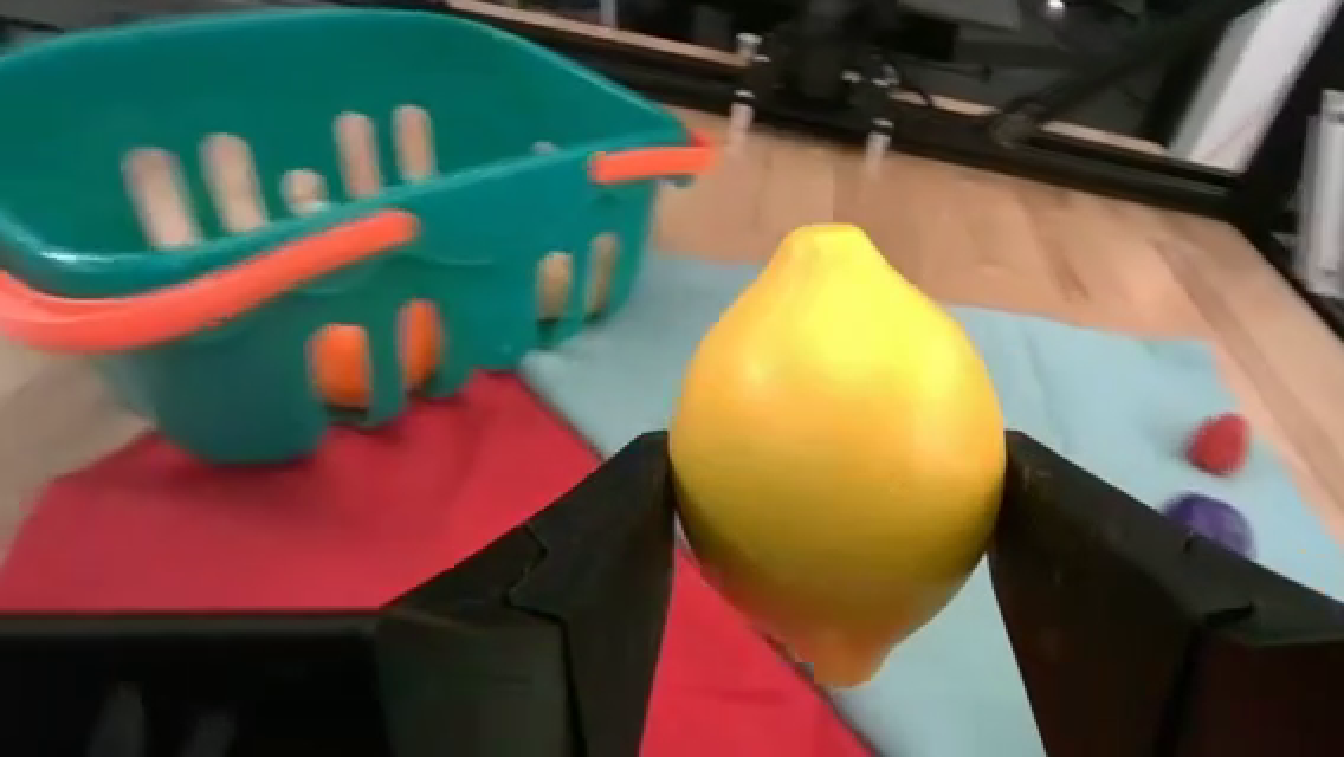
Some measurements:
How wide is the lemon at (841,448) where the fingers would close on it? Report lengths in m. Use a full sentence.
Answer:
The width of the lemon at (841,448) is 0.043 m.
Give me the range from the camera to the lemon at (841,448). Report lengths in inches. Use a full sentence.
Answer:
The lemon at (841,448) has a depth from the camera of 3.3 in.
